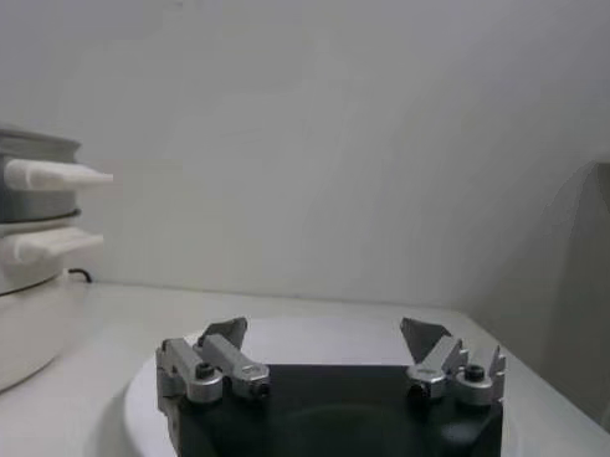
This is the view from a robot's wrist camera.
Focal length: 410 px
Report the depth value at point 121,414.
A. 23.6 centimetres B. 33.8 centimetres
B
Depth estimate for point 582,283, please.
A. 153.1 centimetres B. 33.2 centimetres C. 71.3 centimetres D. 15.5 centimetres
C
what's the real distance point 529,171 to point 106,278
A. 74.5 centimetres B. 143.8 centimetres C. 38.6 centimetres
A
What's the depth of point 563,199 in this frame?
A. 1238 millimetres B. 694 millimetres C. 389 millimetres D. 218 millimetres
B
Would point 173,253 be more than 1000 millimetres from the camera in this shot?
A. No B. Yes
A
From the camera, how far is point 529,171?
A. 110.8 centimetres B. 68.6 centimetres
B
